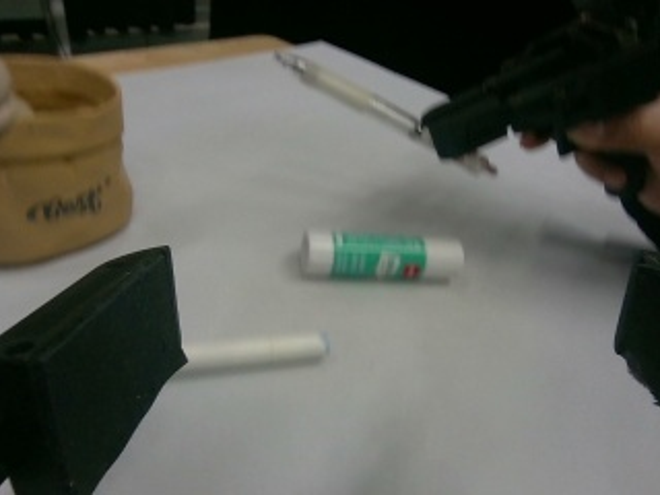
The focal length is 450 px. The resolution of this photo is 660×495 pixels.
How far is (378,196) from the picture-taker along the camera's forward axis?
0.347 m

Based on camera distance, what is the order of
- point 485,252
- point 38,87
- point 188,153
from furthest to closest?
1. point 188,153
2. point 485,252
3. point 38,87

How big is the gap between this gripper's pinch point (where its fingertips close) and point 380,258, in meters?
0.145

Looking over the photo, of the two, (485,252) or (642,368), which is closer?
(642,368)

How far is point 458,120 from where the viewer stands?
0.241 metres

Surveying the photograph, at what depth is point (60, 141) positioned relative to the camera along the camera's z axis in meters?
0.201

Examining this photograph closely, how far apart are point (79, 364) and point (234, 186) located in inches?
10.43

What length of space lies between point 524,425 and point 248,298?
0.499ft

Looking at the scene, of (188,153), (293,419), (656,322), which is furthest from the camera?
(188,153)

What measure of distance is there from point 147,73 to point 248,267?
288 mm

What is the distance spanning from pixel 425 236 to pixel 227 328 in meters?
0.160

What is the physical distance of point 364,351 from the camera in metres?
0.227

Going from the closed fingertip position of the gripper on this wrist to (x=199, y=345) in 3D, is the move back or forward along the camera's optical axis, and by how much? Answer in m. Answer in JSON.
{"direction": "forward", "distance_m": 0.086}

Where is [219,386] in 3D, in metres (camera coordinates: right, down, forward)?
(-0.048, 0.060, 0.197)

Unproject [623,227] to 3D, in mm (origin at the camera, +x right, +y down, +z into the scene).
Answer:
(264, -18, 387)

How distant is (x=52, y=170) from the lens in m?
0.205

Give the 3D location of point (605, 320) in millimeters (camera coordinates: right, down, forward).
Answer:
(180, 48, 281)

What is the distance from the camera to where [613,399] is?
0.761 feet

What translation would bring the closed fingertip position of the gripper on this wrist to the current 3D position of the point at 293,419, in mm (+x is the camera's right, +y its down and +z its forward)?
(-31, 66, 79)

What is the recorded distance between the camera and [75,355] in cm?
6.3

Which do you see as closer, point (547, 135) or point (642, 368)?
point (642, 368)

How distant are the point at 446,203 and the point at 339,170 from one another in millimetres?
91

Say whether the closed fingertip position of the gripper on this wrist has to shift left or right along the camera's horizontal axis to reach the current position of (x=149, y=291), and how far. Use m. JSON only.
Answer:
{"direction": "left", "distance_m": 0.047}

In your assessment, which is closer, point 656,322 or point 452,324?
point 656,322

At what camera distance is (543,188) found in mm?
418

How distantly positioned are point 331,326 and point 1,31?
7.215 ft

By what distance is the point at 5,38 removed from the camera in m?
1.825
